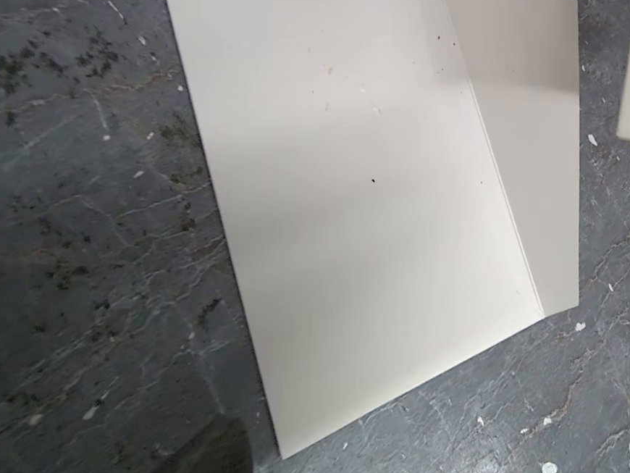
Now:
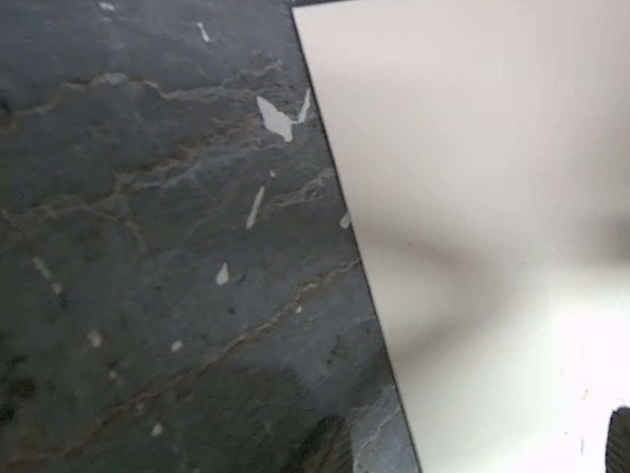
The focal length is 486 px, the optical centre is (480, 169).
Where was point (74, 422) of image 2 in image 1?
[138, 76]
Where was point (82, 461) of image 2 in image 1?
[145, 94]
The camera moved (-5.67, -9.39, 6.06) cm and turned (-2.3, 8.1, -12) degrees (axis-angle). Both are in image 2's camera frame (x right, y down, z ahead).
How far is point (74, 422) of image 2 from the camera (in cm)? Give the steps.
In image 1: (138, 76)
Lens distortion: small, but non-square pixels can throw off triangulation
Depth by eye: about 7.5 cm
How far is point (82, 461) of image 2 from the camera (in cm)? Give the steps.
In image 1: (145, 94)
Lens distortion: small, but non-square pixels can throw off triangulation
Depth by eye: about 7.5 cm
